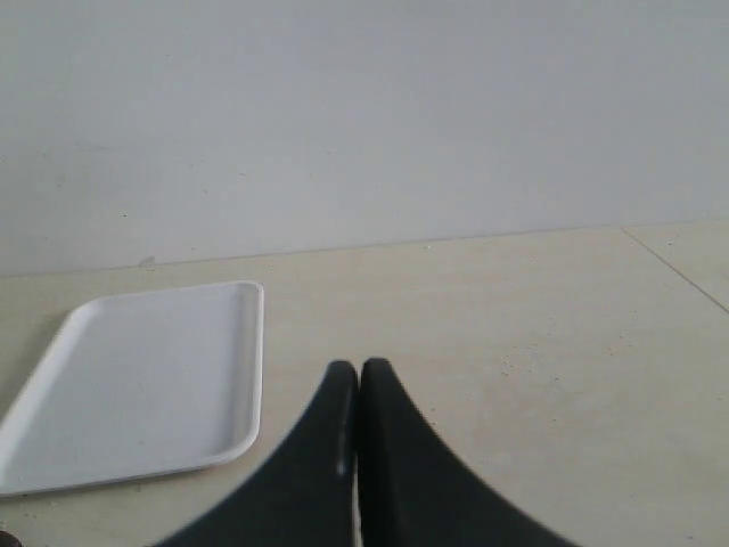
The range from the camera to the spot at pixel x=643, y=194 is 69.0 centimeters.
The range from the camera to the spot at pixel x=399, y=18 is 57.7 centimeters.
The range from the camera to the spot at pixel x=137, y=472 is 38.0 centimeters.
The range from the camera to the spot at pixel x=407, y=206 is 67.8 centimeters.
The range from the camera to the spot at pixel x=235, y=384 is 46.5 centimeters.
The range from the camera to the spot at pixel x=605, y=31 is 59.6 centimeters.
